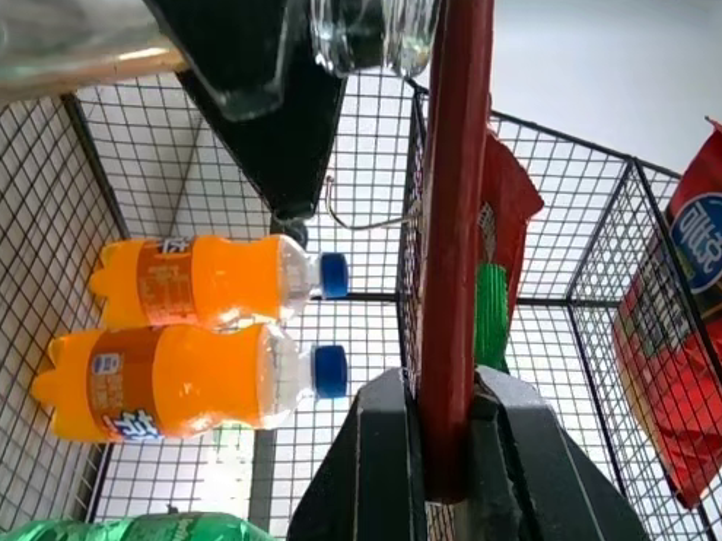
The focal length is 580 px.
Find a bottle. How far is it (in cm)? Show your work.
Position in the image: (149, 384)
Opposite edges: (31, 390), (345, 372)
Size in pixels = sqrt((345 - 31)^2 + (390 - 372)^2) = 315 px
Actual size: about 16.3 cm
Depth = focal length * actual size / size in pixels = 580 * 16.3 / 315 = 30.0 cm
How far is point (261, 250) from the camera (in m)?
0.38
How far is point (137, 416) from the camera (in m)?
0.29
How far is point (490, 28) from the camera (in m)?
0.07
